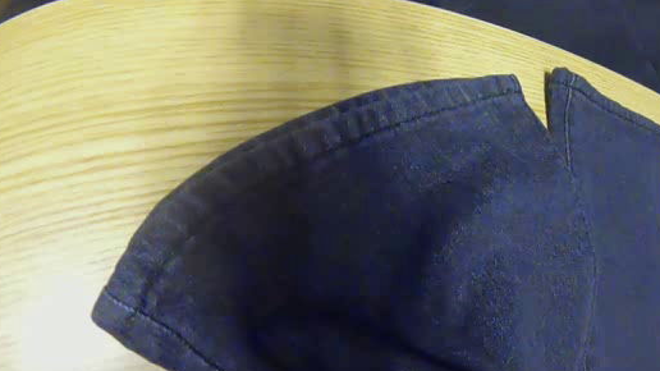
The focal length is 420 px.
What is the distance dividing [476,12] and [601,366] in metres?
0.605

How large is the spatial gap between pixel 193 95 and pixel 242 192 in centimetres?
5.1

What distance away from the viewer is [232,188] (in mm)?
142

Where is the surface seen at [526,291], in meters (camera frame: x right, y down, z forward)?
(0.090, 0.055, 0.168)

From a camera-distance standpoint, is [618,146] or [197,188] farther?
[618,146]

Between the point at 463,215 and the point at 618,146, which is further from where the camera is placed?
the point at 618,146

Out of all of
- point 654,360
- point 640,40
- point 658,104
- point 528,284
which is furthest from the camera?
point 640,40

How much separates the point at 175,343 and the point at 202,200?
2.06 inches

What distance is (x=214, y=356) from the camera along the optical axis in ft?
0.407

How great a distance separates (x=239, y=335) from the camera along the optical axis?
0.129 metres

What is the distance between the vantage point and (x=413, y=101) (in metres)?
0.180

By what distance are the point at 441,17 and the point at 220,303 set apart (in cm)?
19.8

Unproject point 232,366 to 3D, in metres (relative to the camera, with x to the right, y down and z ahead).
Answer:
(-0.038, 0.064, 0.125)

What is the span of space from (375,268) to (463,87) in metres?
0.114

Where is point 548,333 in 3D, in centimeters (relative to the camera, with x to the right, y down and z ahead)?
(10.4, 8.2, 16.7)

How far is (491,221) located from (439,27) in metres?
0.130

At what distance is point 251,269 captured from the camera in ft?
0.447

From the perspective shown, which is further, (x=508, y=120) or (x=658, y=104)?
(x=658, y=104)

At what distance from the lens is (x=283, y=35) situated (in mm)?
175

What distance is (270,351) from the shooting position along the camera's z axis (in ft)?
0.426

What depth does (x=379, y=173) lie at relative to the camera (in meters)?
0.162

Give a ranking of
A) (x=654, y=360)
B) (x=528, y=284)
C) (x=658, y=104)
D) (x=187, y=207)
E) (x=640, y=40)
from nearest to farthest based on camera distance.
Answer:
(x=187, y=207), (x=528, y=284), (x=654, y=360), (x=658, y=104), (x=640, y=40)

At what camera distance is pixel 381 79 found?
188 mm
